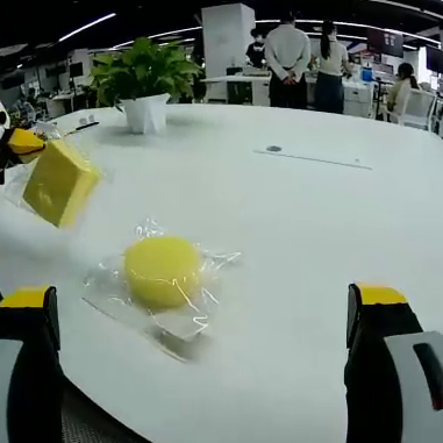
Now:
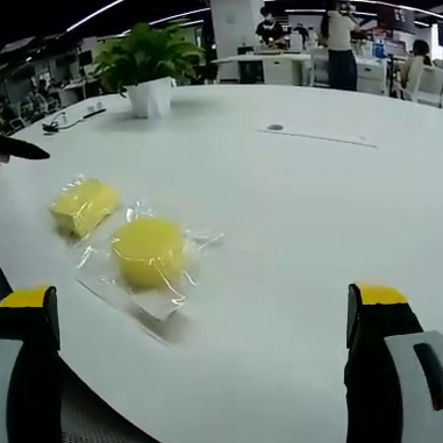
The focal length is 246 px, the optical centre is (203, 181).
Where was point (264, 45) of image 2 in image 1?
[253, 67]
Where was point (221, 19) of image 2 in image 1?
[212, 38]
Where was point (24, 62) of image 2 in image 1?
[15, 68]
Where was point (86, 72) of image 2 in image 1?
[76, 84]
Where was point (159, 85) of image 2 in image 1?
[156, 101]
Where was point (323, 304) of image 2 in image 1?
[340, 315]
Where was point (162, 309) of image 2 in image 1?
[186, 330]
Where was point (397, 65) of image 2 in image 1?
[384, 89]
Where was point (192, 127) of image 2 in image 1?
[191, 145]
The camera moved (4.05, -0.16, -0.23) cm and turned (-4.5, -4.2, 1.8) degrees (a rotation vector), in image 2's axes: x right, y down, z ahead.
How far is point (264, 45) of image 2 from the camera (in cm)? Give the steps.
In image 1: (253, 67)
Lens distortion: too large to triangulate
Estimated depth ≈ 374.3 cm
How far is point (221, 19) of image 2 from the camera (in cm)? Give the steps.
In image 1: (212, 38)
Lens distortion: too large to triangulate
Estimated depth ≈ 495.0 cm
